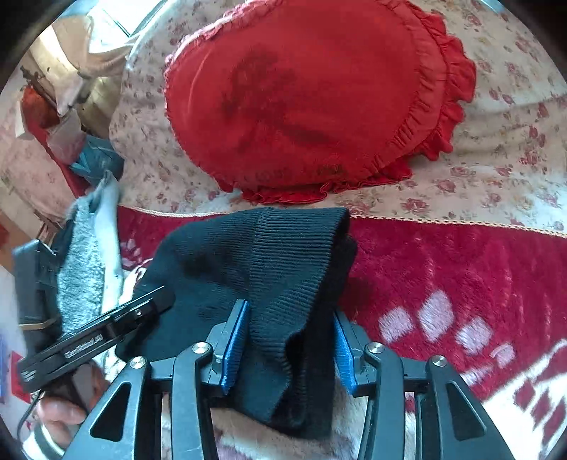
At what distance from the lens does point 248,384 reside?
0.094 m

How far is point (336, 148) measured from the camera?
21.2cm

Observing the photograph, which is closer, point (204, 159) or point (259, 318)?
point (259, 318)

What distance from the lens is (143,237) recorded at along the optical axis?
15.65 inches

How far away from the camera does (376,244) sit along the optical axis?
0.159 m

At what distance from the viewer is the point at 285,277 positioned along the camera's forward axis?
0.109 meters

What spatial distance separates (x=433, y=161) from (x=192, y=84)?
33.1 cm

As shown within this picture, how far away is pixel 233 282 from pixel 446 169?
0.280m

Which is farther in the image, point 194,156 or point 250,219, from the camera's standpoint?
point 194,156

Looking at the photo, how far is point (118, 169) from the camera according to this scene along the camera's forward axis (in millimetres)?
694

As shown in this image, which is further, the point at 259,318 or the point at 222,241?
the point at 222,241

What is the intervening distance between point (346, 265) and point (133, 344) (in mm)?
178

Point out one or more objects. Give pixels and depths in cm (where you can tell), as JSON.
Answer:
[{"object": "pants", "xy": [269, 255], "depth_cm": 11.8}, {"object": "grey-white fluffy cloth", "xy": [89, 255]}]

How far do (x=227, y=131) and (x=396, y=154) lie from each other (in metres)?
0.201

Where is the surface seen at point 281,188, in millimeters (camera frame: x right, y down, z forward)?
(-4, -84, 284)

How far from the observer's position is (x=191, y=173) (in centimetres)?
44.3

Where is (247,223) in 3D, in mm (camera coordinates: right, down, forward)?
(-23, -17, 133)

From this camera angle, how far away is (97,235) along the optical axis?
1.203 feet
